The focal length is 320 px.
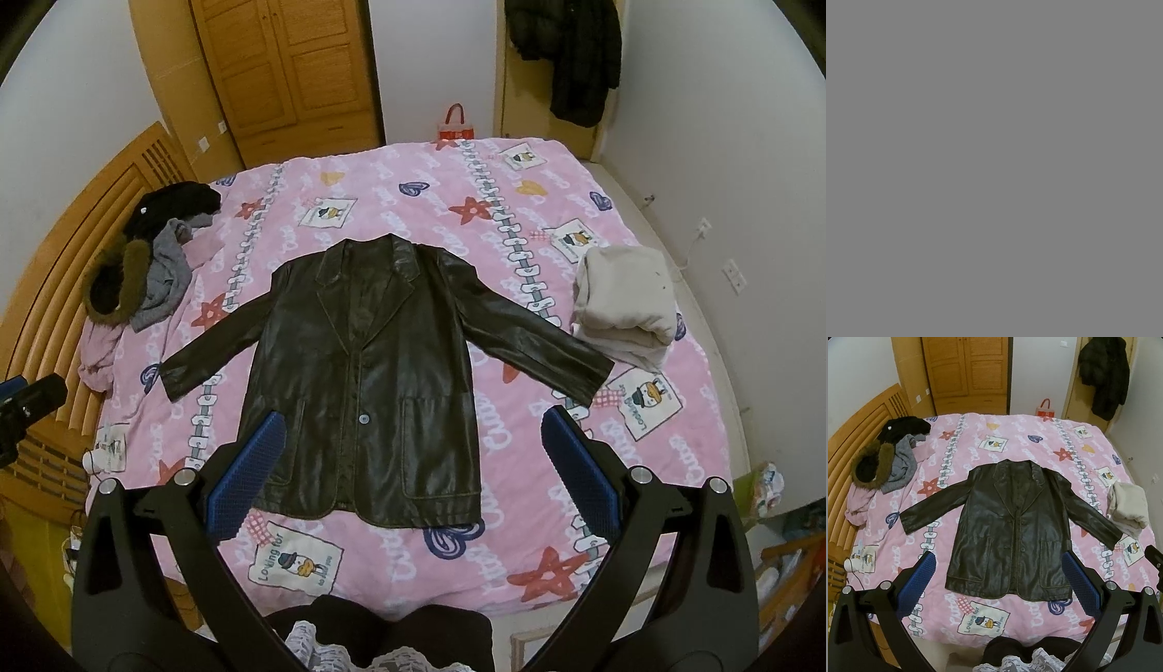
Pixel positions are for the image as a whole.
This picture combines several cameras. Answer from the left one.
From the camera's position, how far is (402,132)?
1984 millimetres

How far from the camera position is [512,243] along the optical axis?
0.94 meters

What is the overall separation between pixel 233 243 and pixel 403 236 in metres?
0.67

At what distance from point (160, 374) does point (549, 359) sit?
1.09 meters

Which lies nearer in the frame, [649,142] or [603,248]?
[603,248]

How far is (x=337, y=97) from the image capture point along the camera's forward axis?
1561 millimetres

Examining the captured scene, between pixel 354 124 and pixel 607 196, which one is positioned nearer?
pixel 607 196

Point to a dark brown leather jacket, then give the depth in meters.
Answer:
(362,383), 0.722 meters

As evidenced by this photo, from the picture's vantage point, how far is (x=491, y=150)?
1281mm

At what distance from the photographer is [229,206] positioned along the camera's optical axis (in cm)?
121.3

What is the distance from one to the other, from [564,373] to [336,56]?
1967 mm

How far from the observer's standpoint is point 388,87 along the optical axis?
1.69 metres

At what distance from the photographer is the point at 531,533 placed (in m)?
0.52

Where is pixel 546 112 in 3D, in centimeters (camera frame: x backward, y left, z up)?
(-178.5, -96.6, 154.7)

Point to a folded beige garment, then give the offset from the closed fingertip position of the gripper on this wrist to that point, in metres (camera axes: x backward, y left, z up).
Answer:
[624,305], offset (-0.493, -0.489, 0.083)

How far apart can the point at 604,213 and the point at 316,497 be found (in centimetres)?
127.7

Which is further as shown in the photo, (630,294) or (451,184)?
(451,184)

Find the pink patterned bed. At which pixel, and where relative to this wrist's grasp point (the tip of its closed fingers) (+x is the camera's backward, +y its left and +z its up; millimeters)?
[543, 465], offset (-462, -273, -261)

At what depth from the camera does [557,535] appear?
1.645 ft

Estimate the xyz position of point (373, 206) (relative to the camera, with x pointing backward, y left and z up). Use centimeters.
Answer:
(-110.7, 14.6, 43.4)
